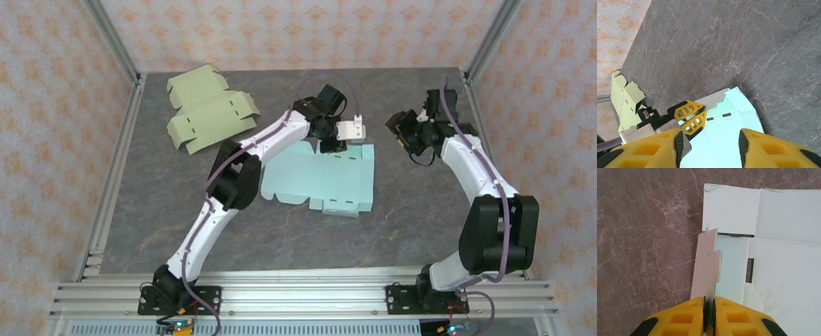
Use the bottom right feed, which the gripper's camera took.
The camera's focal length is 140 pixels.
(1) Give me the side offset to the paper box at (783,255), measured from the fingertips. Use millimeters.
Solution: Right by 59 millimeters
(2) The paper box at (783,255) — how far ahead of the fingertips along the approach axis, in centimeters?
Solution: 3.0 centimeters
